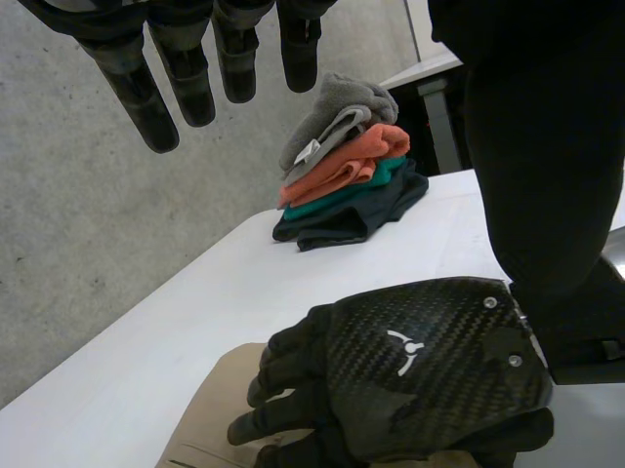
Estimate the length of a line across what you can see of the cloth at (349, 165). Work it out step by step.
True span ≈ 23.0 cm
Edge pixels: (290, 203), (404, 132)
Span in the image = sqrt((404 - 290)^2 + (203 - 132)^2) = 134 px
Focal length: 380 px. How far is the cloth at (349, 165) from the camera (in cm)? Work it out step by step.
Distance = focal length * true span / span in the image = 380 * 23.0 / 134 = 65.2 cm
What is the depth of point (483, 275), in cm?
40.7
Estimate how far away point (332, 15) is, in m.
1.539
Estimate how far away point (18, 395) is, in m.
0.542
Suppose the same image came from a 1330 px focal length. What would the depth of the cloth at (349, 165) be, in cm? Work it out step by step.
Distance = focal length * true span / span in the image = 1330 * 23.0 / 134 = 228.3 cm
